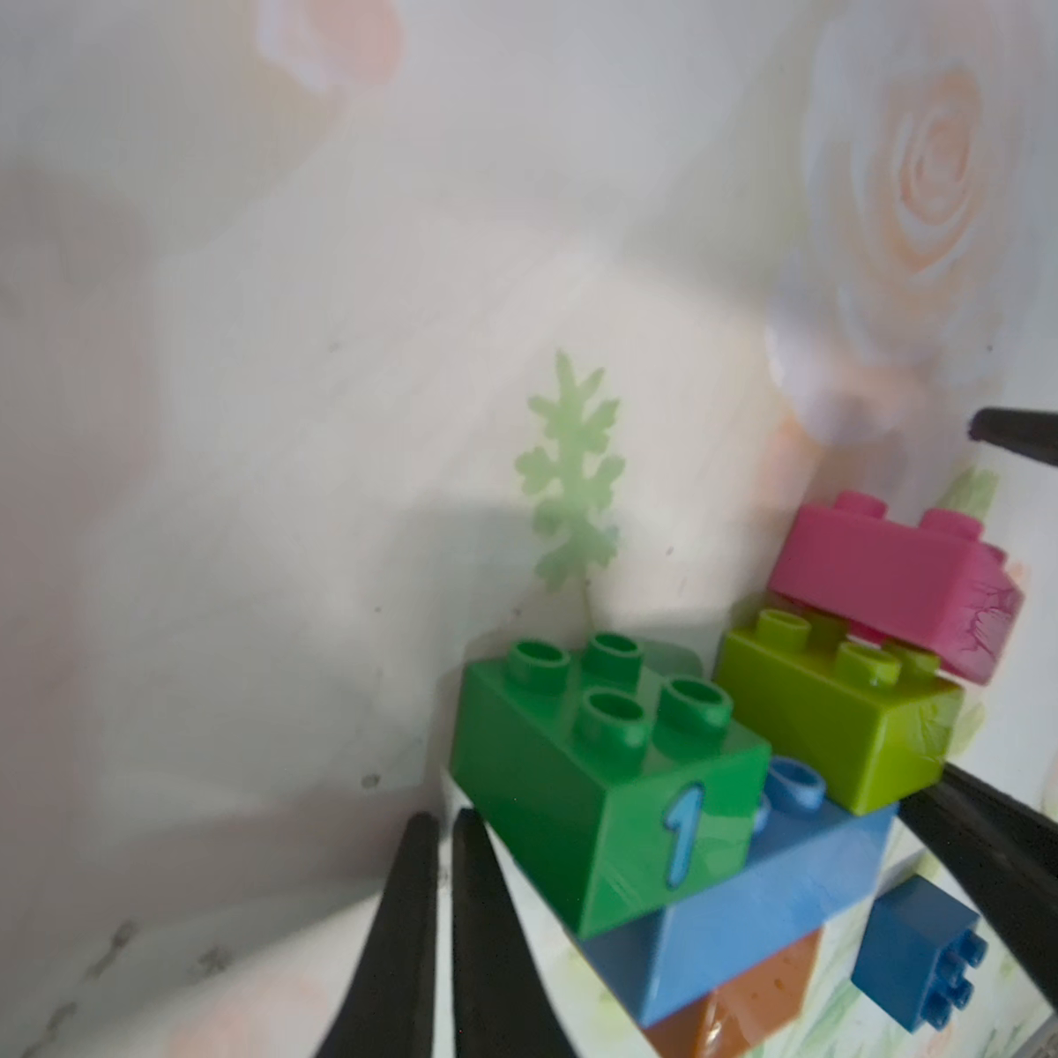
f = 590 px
Query: Explaining to a person looking back at the camera: is the lego at x=606, y=762 on their right or left relative to the green brick at x=853, y=707?
Result: right
Query: If the green brick at x=853, y=707 stays put and the lego at x=606, y=762 is nudged so they touch, which way is the lego at x=606, y=762 nudged, left or right, as the camera sees it?
Result: right
